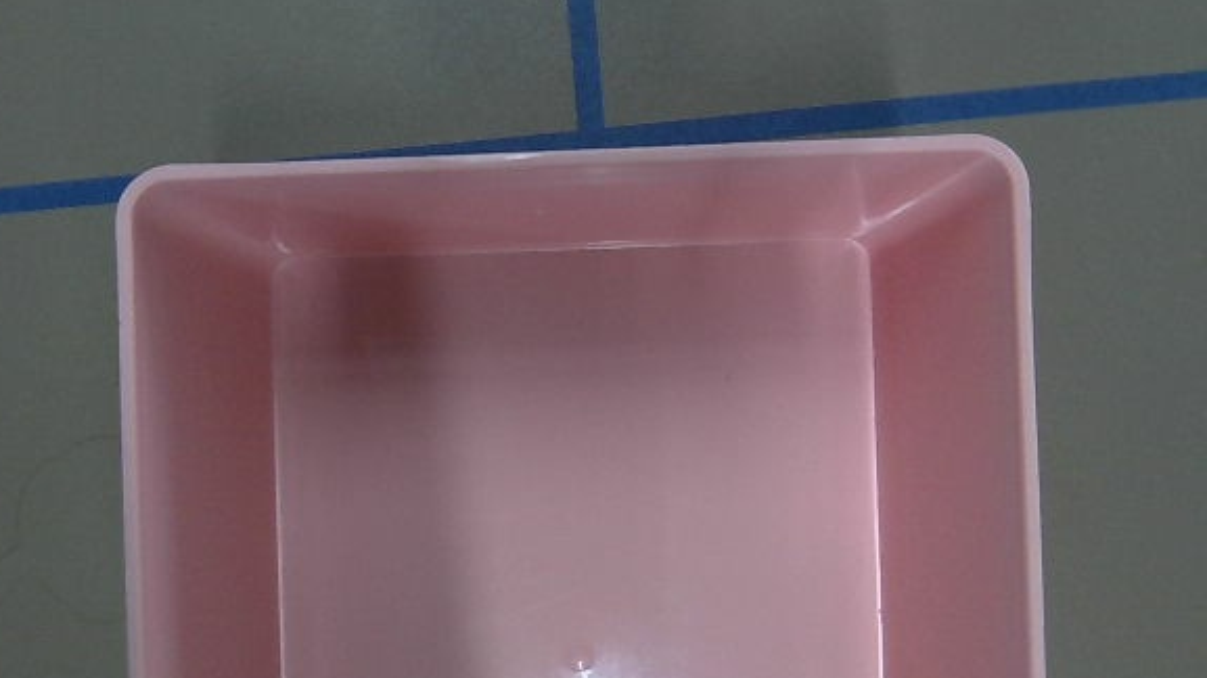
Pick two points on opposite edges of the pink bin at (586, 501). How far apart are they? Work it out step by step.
True size ~ 24.7 cm
Edges: (127, 541), (1037, 513)
Size in pixels = sqrt((1037 - 127)**2 + (541 - 513)**2) = 910 px
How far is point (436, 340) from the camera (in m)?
0.36
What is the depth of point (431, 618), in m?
0.36
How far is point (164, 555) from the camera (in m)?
0.28
